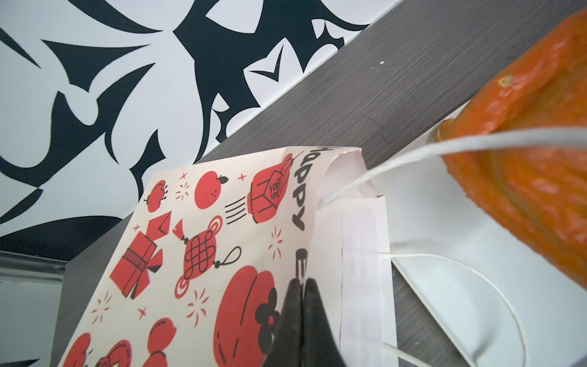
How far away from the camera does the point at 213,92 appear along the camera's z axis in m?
0.40

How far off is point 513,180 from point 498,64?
0.31 meters

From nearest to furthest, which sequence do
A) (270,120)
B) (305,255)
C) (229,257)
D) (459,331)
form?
(305,255) → (229,257) → (459,331) → (270,120)

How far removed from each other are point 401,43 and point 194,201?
1.431 ft

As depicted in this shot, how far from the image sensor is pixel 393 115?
31.8 cm

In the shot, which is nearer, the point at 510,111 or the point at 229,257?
the point at 510,111

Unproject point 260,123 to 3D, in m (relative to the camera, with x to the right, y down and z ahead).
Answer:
(-0.082, -0.102, 0.419)

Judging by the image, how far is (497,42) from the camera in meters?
0.32

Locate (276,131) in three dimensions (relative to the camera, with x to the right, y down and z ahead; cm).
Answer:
(-4.5, -8.0, 39.0)

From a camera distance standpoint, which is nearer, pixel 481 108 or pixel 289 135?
pixel 481 108

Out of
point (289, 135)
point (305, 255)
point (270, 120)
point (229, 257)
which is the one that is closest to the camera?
point (305, 255)

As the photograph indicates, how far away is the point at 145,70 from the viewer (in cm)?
32.7

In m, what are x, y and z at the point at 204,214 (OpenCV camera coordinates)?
(-0.094, 0.035, 0.199)

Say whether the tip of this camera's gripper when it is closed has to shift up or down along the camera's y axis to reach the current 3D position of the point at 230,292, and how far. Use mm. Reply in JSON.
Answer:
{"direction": "down", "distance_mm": 21}

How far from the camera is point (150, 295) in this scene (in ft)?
0.59

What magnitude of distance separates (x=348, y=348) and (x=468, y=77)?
372 millimetres

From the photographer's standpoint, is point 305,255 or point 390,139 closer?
point 305,255

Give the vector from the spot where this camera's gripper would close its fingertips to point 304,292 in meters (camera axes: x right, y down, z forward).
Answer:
(0.002, -0.006, -0.011)

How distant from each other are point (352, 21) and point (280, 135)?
0.31m

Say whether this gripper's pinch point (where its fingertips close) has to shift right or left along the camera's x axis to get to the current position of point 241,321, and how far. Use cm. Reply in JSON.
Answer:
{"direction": "left", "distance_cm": 3.3}

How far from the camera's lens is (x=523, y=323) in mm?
173

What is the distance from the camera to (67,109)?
1.005 feet

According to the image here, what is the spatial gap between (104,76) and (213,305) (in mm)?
367

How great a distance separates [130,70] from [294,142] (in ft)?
0.91

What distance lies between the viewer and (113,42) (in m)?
0.29

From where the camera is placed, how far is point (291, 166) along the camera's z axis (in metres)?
0.15

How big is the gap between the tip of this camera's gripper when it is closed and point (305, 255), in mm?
16
